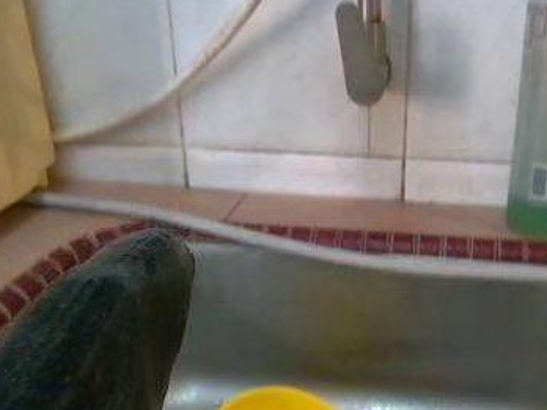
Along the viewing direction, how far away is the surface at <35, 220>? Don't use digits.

Five hundred eleven millimetres.

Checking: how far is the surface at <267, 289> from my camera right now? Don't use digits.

Four hundred seventy-three millimetres.

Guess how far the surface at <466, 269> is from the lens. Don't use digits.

Four hundred twenty-two millimetres.

